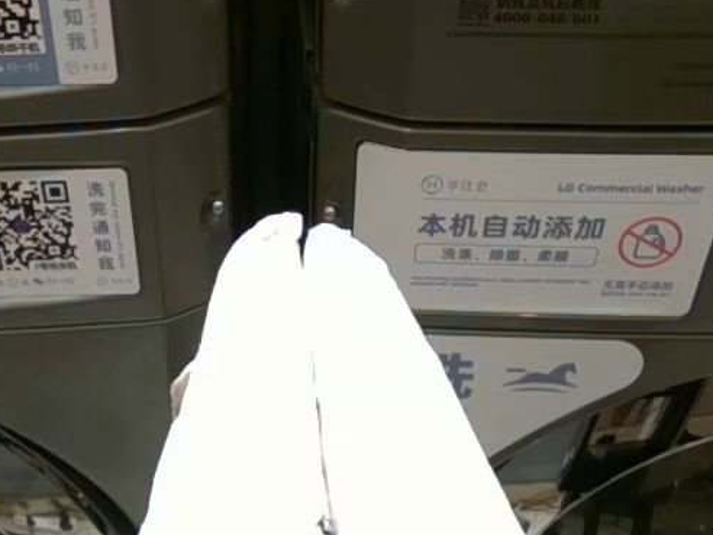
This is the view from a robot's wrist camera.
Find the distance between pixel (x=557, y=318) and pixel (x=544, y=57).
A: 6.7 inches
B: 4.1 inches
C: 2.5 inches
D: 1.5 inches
A
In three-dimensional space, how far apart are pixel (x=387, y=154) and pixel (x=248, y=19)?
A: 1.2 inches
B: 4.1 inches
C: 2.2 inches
B
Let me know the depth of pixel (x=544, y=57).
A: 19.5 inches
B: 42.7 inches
A
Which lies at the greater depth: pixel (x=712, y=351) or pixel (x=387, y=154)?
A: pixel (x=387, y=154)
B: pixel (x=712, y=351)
B
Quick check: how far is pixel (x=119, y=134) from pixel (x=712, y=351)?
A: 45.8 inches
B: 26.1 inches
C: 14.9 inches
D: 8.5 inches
C
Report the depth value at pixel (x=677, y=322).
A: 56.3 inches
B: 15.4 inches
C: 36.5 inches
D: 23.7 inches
D
